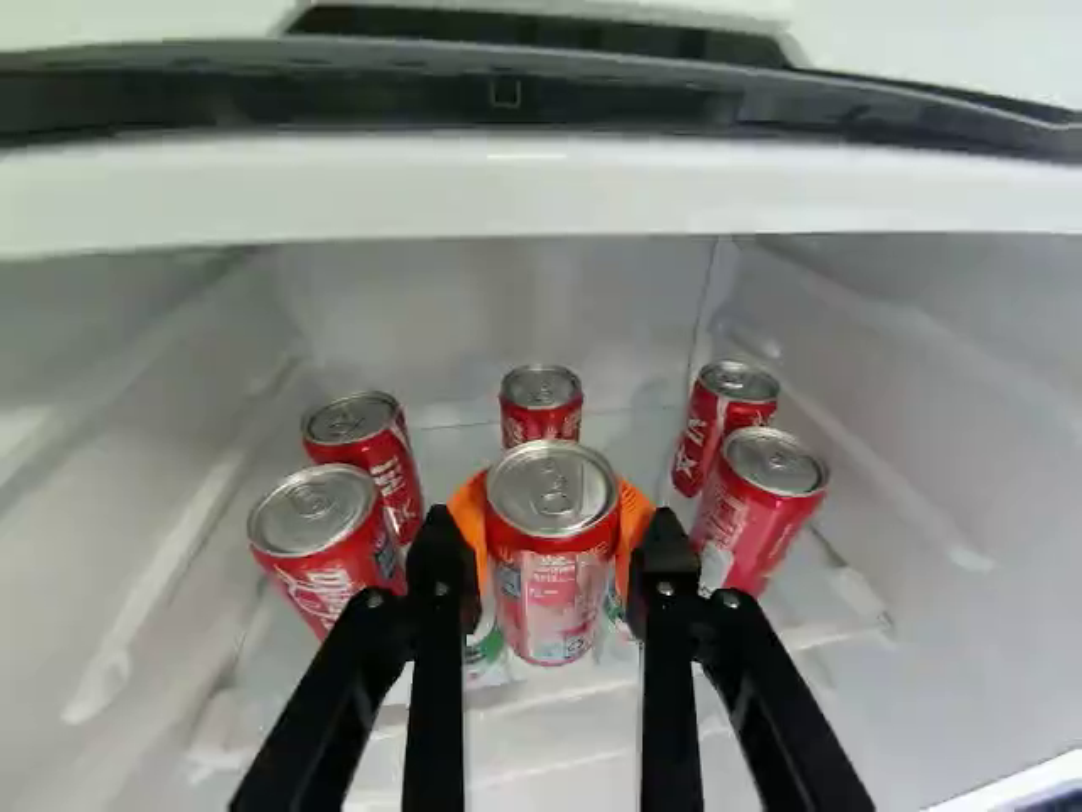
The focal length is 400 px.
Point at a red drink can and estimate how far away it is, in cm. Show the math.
Pixel: (538, 393)
Edge pixels: (501, 408), (582, 401)
Apparent size = sqrt((582 - 501)^2 + (408 - 401)^2) = 81 px
Actual size ≈ 5.3 cm
Depth = focal length * actual size / apparent size = 400 * 5.3 / 81 = 26.2 cm
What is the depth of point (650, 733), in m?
0.088
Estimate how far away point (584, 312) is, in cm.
38.7
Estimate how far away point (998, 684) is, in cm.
19.3
